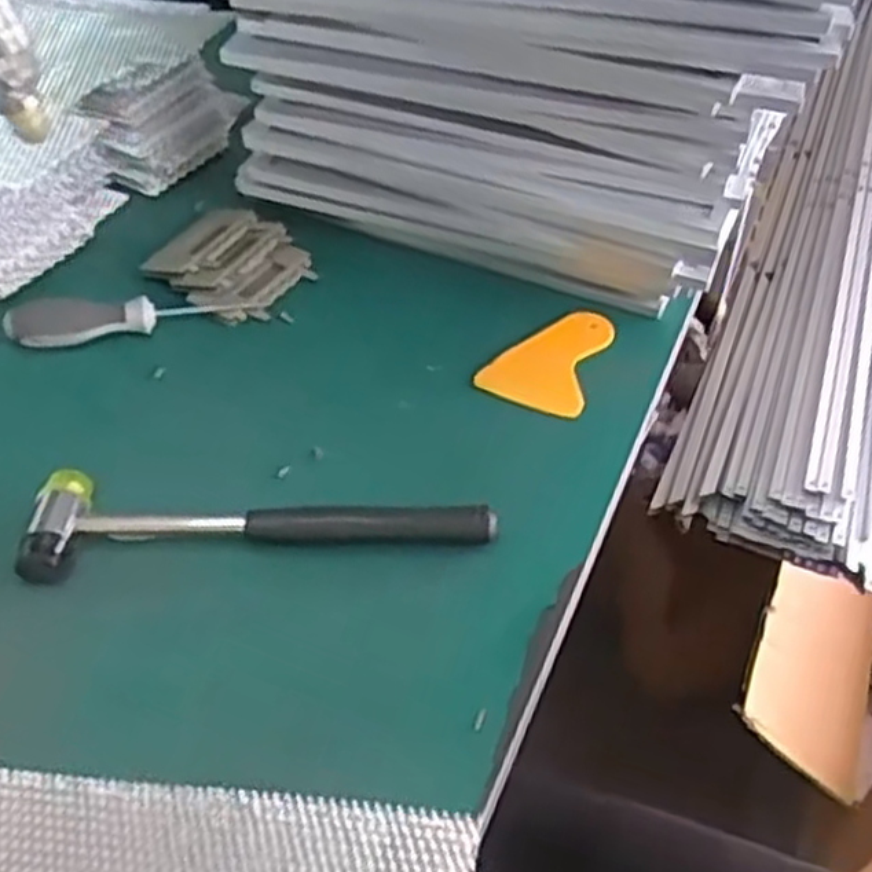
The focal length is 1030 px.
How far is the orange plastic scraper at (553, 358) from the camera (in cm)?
68.5
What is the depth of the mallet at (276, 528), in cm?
55.6
